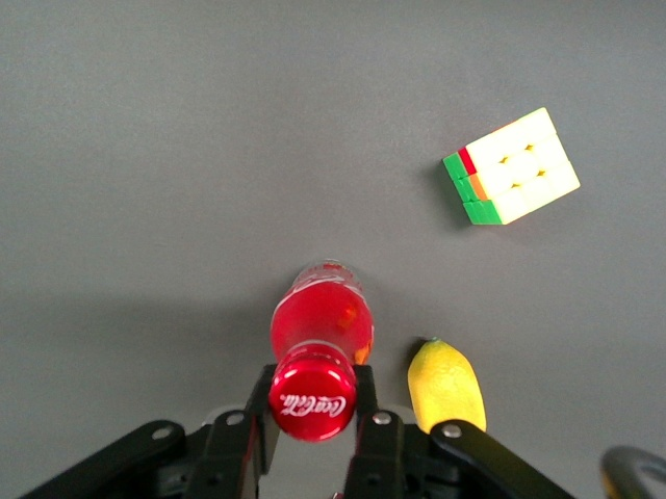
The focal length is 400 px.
Along the viewing direction, how far away is the yellow lemon at (446, 384), in m? -> Around 0.268 m
Is pixel (197, 29) located more distant from the camera compared to the coke bottle at (319, 324)? Return a boolean. -> True
I need the actual distance from the yellow lemon at (446, 384) to the coke bottle at (319, 324), not the on-screen one. (in m) -> Around 0.145 m
Which is further off, pixel (350, 281) or pixel (331, 293)? -> Pixel (350, 281)
So how far away from us is pixel (485, 455) in this picture, in m? -> Around 0.091 m
